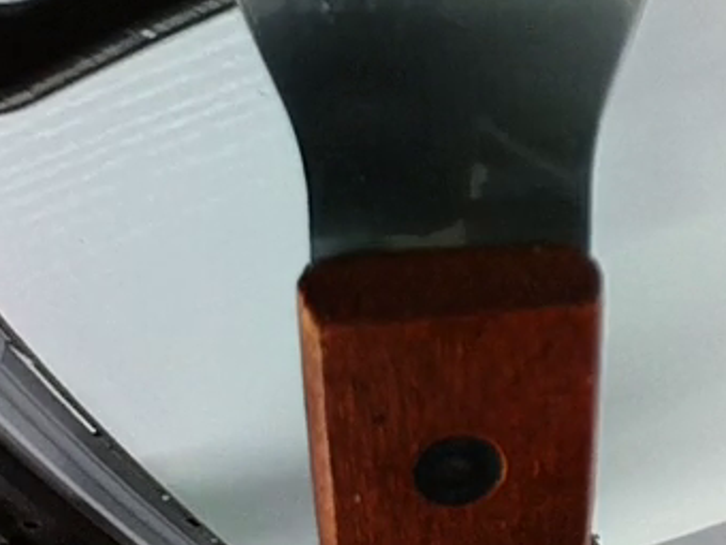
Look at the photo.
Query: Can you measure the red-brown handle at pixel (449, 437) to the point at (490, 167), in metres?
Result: about 0.023 metres
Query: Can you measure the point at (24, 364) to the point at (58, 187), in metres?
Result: about 0.081 metres
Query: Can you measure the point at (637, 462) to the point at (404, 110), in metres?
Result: about 0.263 metres
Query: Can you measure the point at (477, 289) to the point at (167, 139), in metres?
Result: about 0.134 metres
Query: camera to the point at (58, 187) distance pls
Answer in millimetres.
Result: about 184 millimetres
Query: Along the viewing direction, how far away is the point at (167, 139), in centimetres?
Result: about 17.6 centimetres
